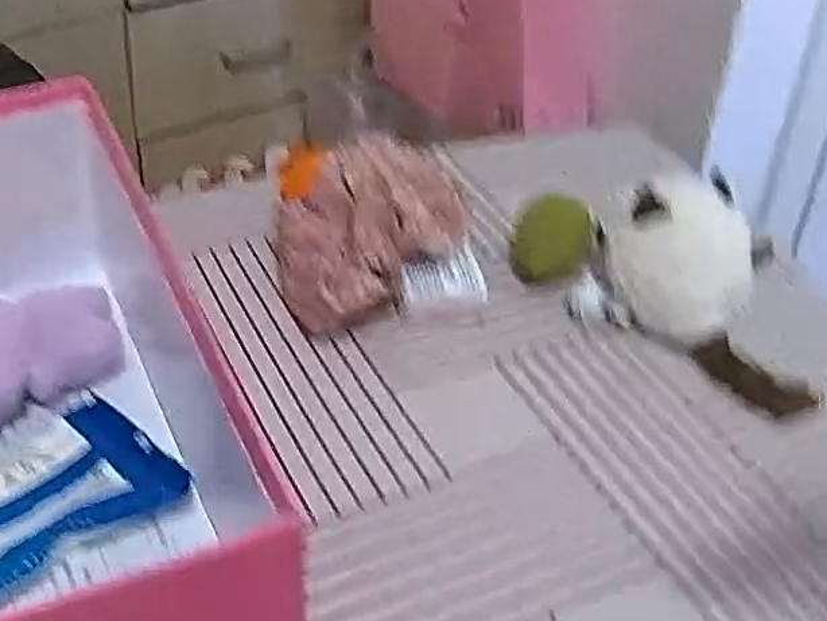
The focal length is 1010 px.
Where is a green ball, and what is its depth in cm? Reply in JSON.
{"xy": [555, 236], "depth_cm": 51.2}
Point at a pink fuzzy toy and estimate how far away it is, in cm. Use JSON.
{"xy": [367, 232], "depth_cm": 46.5}
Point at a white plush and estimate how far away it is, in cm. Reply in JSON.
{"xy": [683, 255], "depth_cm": 46.8}
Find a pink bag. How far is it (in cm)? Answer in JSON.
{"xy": [481, 3], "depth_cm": 94.0}
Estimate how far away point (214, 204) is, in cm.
54.4
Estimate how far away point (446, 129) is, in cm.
107.1
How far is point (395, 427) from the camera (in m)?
0.437
